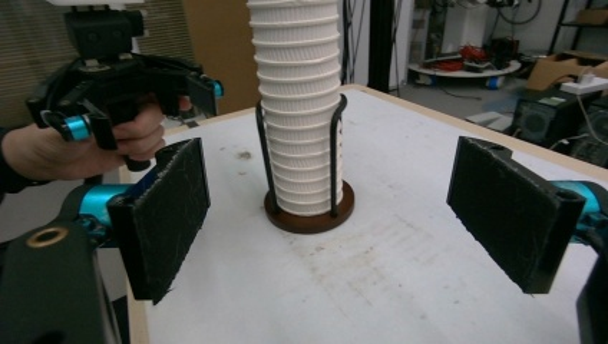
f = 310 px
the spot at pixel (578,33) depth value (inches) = 107
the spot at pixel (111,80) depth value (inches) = 10
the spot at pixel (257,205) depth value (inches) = 15
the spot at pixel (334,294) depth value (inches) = 10
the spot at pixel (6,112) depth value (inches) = 84
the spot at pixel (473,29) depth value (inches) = 107
